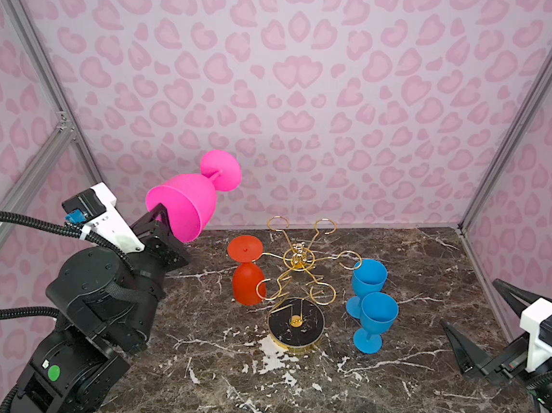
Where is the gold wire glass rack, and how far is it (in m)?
(296, 317), 0.976 m
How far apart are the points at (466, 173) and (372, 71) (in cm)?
45.9
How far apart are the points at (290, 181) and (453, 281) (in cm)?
58.2
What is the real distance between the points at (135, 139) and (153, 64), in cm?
22.5
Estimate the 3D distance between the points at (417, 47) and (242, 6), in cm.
41.6
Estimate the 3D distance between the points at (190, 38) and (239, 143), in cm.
28.3
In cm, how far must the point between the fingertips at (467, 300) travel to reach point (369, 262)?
40.5
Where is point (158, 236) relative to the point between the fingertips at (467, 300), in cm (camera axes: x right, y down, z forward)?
-40.8, -8.6, -7.4
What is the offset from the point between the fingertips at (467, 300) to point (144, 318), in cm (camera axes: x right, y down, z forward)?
-41.6, 0.8, -10.0
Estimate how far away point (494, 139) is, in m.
1.023
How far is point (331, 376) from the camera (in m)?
0.904
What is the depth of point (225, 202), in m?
1.188
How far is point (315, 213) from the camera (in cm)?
123.1
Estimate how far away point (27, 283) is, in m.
0.832
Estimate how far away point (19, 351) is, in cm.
80.2
